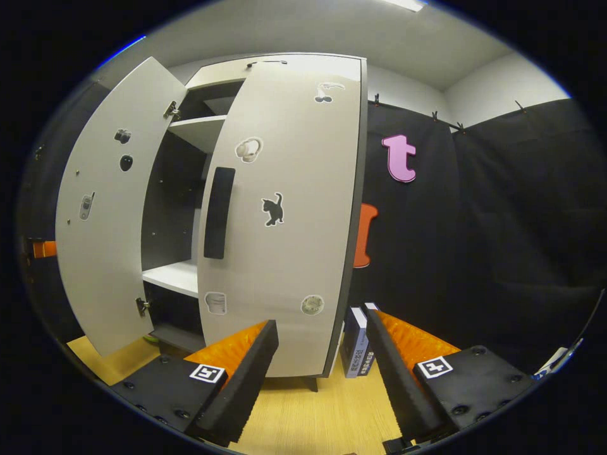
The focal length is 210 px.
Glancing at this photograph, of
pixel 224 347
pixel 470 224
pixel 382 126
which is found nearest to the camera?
pixel 224 347

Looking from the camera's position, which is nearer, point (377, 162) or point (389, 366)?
point (389, 366)

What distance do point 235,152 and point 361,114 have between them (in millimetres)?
290

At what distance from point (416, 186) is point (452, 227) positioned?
314mm

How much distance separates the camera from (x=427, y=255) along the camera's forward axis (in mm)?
858

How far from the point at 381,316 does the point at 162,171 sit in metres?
0.644

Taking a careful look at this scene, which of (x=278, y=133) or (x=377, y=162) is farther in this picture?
(x=377, y=162)

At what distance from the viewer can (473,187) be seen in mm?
774

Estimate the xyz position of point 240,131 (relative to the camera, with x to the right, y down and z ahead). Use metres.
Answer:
(-0.139, -0.237, 0.378)

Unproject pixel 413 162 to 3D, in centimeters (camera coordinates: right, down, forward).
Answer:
(56.5, -39.4, 89.2)

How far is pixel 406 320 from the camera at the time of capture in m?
0.846

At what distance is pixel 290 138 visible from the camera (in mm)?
379

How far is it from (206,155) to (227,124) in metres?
0.383

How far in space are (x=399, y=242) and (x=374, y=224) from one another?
0.526 ft

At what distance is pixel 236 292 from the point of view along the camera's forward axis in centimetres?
37.2

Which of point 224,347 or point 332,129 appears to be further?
point 332,129

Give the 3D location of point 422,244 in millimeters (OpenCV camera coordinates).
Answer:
(583, 94, 864)

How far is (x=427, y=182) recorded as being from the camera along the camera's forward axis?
2.870 ft

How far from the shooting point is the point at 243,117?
1.241 feet

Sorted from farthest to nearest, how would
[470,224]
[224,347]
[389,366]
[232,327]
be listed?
[470,224]
[232,327]
[224,347]
[389,366]

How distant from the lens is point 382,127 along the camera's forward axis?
0.894 meters

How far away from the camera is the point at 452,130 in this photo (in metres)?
0.892

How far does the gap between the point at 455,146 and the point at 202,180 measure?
1374 mm
